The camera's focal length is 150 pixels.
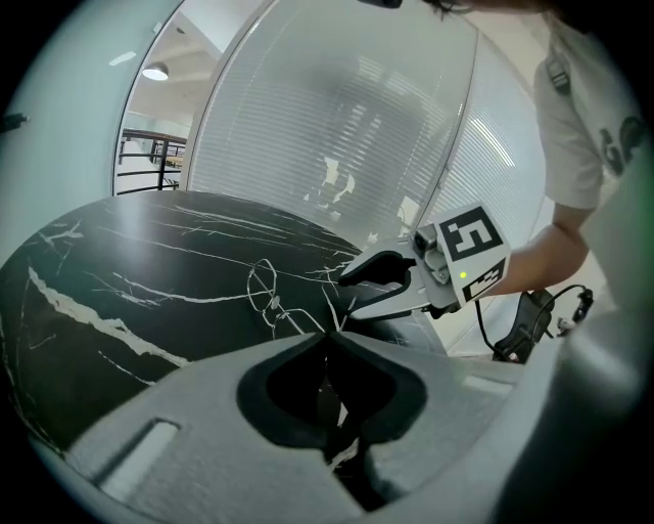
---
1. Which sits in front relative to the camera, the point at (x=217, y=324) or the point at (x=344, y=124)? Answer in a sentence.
Comparing the point at (x=217, y=324) and the point at (x=344, y=124), the smaller distance from the camera belongs to the point at (x=217, y=324).
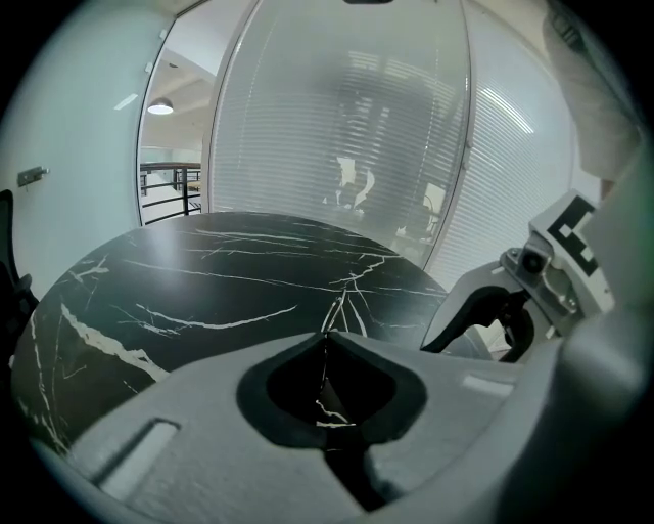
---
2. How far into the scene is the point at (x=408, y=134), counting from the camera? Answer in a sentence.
In this image, the depth of the point at (x=408, y=134) is roughly 45.7 centimetres.
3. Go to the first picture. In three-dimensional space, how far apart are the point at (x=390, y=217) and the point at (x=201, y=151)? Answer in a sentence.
The vector from the point at (x=390, y=217) to the point at (x=201, y=151) has a length of 92.2 centimetres.
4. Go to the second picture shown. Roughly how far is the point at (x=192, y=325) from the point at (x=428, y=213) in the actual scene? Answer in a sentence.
The 3D distance between the point at (x=192, y=325) and the point at (x=428, y=213) comes to 78.1 centimetres.
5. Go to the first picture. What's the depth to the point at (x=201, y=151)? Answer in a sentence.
The camera's distance to the point at (x=201, y=151) comes out to 49.4 centimetres.
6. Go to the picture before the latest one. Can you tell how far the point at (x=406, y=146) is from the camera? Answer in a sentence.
Seen from the camera, the point at (x=406, y=146) lies at a depth of 52.7 centimetres.
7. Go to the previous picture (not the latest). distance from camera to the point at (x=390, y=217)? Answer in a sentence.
Looking through the camera, the point at (x=390, y=217) is about 66.2 centimetres away.
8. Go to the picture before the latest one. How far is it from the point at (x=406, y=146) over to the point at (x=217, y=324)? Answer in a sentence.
Measured in 3D, the distance from the point at (x=406, y=146) to the point at (x=217, y=324) is 81.0 centimetres.
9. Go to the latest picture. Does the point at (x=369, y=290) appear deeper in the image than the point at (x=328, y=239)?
nope
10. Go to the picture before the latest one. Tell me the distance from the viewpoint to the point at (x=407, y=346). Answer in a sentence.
Measured from the camera, the point at (x=407, y=346) is 19.2 centimetres away.
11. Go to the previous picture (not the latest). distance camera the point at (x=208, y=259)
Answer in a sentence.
The distance from the camera to the point at (x=208, y=259) is 18.7 centimetres.
